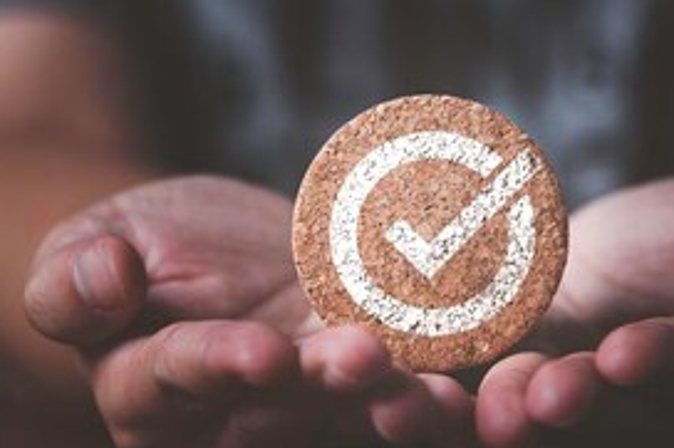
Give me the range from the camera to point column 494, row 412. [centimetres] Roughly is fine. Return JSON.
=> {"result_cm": 43}
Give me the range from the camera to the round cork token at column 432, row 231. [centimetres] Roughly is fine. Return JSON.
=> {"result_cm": 48}
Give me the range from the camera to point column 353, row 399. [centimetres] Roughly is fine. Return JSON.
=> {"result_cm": 43}
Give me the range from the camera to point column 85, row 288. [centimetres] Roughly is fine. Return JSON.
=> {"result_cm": 44}
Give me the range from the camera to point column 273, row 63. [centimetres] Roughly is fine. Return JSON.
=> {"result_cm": 68}
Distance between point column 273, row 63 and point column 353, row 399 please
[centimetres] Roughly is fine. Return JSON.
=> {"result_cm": 26}
